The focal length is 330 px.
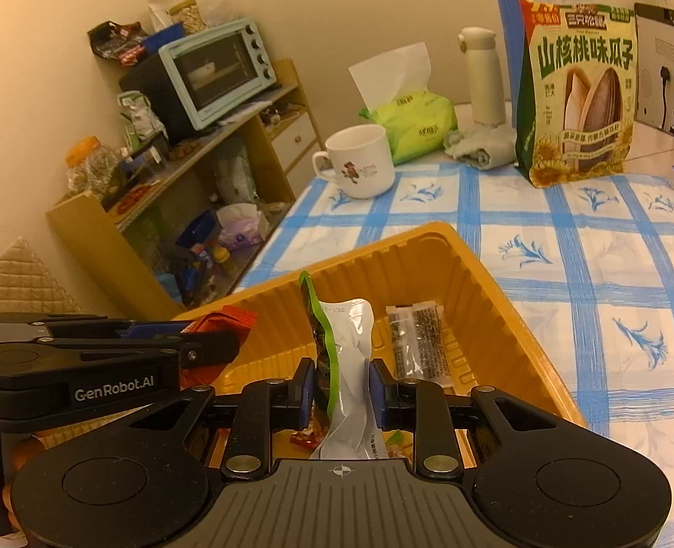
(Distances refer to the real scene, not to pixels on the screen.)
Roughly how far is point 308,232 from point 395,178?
156 mm

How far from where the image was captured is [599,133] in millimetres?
310

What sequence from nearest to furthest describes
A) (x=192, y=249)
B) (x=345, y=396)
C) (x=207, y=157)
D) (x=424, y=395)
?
(x=424, y=395), (x=345, y=396), (x=192, y=249), (x=207, y=157)

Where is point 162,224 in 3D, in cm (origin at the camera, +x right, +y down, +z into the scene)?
(-61.7, -17.8, 107.2)

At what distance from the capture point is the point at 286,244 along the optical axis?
43.9 centimetres

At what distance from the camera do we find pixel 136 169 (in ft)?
2.531

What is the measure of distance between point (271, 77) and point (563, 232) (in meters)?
1.138

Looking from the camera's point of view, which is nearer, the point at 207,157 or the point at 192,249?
the point at 192,249

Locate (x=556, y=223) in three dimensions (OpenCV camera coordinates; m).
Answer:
(0.250, -0.060, 0.323)

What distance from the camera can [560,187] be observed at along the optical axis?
363mm

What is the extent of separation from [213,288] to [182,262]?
0.139 metres

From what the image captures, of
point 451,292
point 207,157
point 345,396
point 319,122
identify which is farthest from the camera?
point 319,122

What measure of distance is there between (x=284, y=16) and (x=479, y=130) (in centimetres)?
92.8

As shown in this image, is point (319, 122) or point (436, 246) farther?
point (319, 122)

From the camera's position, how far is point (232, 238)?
1001 mm

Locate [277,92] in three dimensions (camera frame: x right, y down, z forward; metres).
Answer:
(-0.212, -0.643, 1.059)

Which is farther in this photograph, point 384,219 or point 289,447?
point 384,219

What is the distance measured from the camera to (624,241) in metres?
0.273

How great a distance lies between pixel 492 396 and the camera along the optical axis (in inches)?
3.13

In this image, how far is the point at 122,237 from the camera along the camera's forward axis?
0.605 metres

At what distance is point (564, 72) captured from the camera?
0.860ft

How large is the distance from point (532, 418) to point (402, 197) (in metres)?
0.397

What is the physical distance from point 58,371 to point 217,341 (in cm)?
9.6
